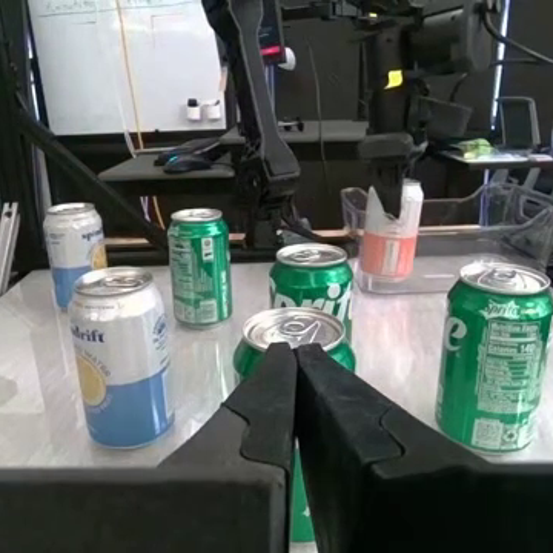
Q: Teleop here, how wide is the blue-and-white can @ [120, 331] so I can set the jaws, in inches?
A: Approximately 2.5 in.
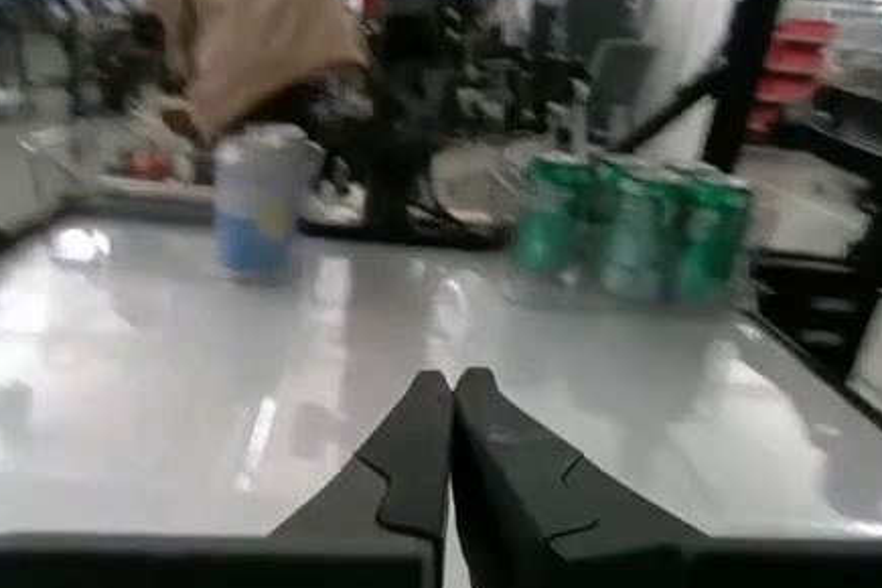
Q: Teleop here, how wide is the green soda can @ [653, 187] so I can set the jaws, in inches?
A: Approximately 2.4 in.
